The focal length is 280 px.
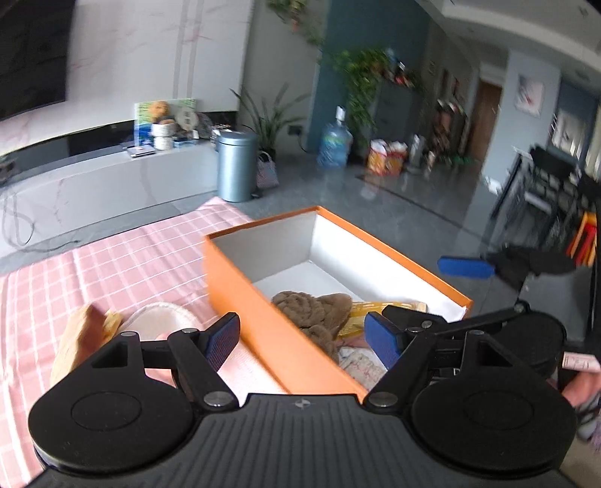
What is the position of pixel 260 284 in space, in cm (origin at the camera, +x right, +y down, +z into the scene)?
(-6.8, 5.4, 44.6)

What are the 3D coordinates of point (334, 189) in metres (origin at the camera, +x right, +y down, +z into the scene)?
(0.253, -0.476, 2.132)

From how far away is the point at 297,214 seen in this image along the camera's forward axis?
1.434 ft

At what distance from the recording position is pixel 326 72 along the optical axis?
7.050 feet

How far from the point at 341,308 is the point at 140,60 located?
1728mm

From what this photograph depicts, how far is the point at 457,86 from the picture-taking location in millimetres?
4106

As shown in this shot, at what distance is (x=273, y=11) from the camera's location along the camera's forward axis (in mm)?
1513

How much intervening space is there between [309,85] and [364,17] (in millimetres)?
1069

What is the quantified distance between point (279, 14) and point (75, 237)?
2051 mm

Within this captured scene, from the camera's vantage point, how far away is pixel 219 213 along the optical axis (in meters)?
0.62

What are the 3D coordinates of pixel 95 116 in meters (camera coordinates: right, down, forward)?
(-1.175, -0.765, 1.128)

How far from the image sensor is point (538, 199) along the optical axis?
1801mm

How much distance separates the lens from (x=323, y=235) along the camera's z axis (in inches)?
19.01

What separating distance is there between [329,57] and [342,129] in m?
0.70

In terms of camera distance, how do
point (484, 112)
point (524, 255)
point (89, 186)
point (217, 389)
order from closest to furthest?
1. point (217, 389)
2. point (524, 255)
3. point (89, 186)
4. point (484, 112)

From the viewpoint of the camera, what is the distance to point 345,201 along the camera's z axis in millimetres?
1954

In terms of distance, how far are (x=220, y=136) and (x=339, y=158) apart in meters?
1.32

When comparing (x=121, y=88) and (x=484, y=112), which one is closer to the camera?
(x=121, y=88)

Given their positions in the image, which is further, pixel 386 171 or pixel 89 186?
pixel 386 171

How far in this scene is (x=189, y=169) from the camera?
5.024ft

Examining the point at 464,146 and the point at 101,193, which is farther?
the point at 464,146

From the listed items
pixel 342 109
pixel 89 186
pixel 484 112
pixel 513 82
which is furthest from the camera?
pixel 484 112

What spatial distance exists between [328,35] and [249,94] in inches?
38.48
